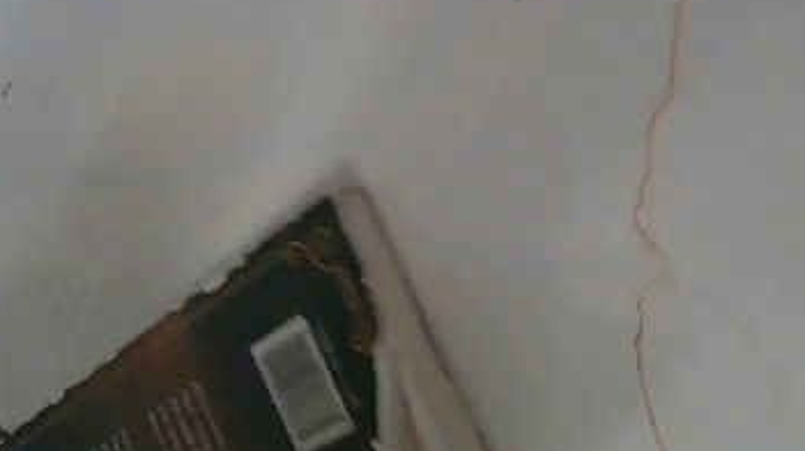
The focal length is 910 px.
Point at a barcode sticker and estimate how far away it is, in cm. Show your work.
Location: (290, 360)
Endpoints: (276, 330), (328, 446)
Apparent size = sqrt((328 - 276)**2 + (446 - 330)**2) = 127 px
True size ~ 3.4 cm
Distance from the camera = focal length * true size / apparent size = 910 * 3.4 / 127 = 24.4 cm
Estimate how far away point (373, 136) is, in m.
0.22
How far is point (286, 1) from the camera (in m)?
0.23
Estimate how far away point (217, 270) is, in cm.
25.7
